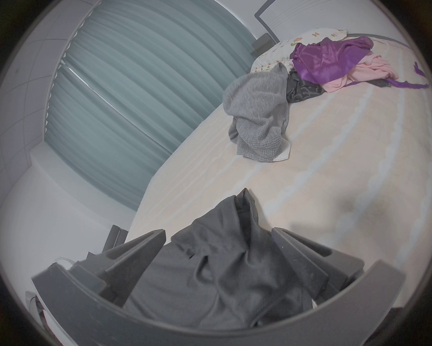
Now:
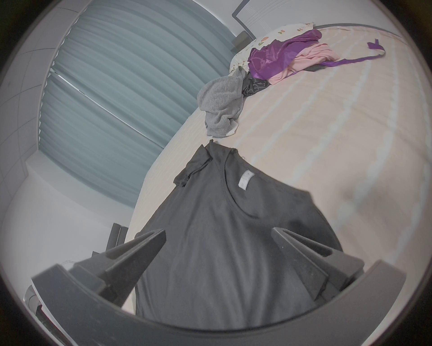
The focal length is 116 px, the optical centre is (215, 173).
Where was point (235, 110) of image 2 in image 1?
[281, 120]
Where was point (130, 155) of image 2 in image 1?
[135, 157]
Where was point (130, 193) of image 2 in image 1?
[133, 195]
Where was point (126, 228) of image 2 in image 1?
[126, 232]
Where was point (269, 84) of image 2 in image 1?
[324, 91]
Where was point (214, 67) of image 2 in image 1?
[232, 70]
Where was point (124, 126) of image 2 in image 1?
[131, 126]
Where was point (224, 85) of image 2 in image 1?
[265, 83]
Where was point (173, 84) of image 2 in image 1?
[187, 85]
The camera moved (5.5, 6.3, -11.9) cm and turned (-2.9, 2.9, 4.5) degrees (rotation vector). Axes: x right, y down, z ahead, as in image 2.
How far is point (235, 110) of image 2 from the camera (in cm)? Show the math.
Match in image 1: (281, 120)
Lens distortion: too large to triangulate
Depth by eye ~ 32.9 cm
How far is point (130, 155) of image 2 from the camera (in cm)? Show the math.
Match in image 1: (135, 157)
Lens distortion: too large to triangulate
Depth by eye ~ 146.5 cm
